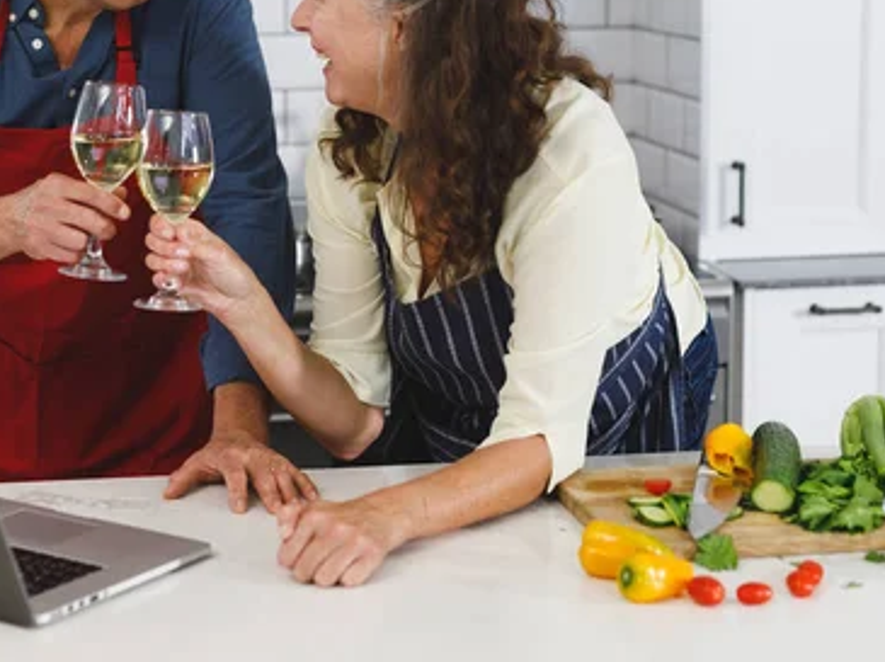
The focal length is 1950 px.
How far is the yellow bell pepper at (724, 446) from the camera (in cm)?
214.1
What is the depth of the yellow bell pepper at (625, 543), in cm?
189.6
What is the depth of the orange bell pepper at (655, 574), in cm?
183.2
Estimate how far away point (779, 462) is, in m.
2.088
